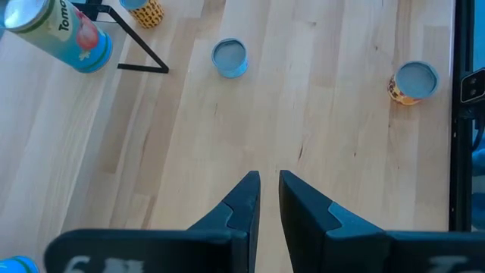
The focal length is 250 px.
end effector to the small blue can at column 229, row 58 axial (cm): 37.7
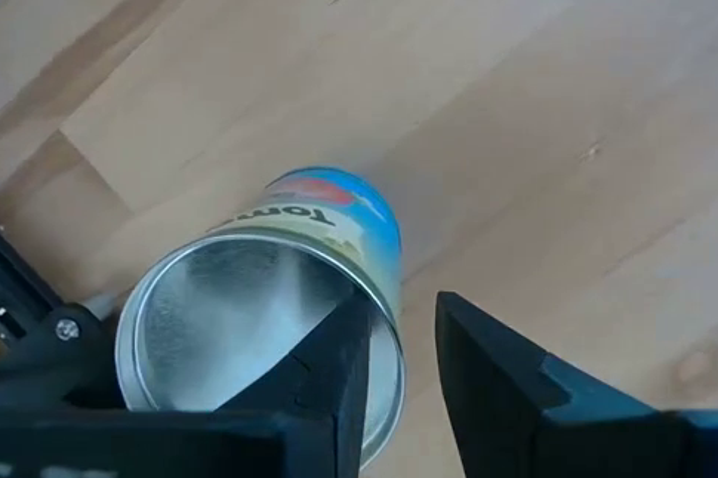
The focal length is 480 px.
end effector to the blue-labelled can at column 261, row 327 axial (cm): 2.1
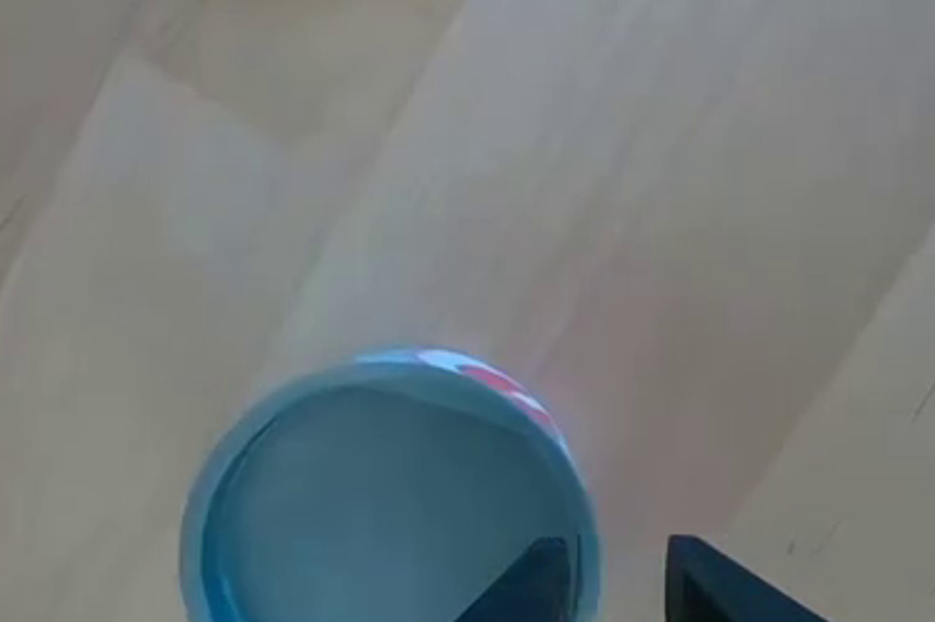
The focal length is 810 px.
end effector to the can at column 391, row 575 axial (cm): 2.2
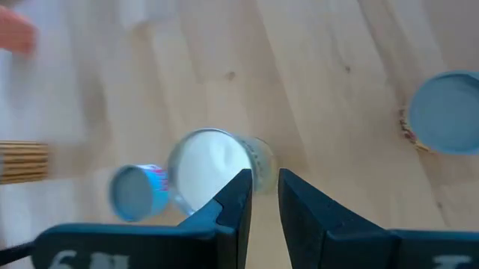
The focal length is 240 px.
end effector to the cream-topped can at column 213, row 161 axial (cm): 5.9
